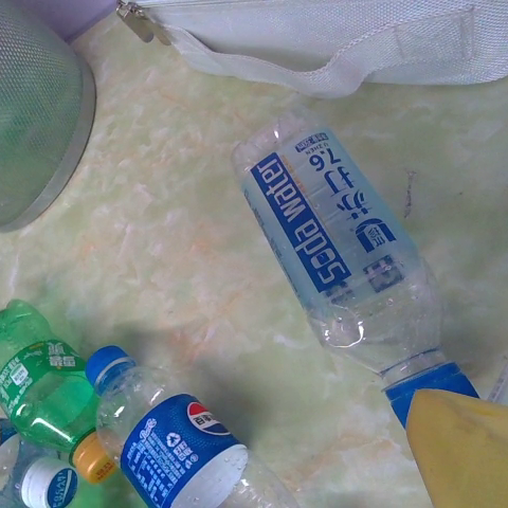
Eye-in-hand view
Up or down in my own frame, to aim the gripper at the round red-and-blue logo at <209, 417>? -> Move down.
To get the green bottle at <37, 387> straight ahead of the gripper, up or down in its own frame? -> The gripper should go down.
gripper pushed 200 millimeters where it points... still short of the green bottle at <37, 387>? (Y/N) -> N
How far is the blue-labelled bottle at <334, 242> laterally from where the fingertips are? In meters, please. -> Close to 0.061 meters to the right.
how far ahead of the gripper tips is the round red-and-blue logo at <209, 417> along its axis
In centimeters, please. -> I'd say 9.5 centimeters.
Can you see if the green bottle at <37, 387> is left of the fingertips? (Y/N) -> Y
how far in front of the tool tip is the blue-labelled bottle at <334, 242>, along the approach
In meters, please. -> The blue-labelled bottle at <334, 242>: 0.099 meters.
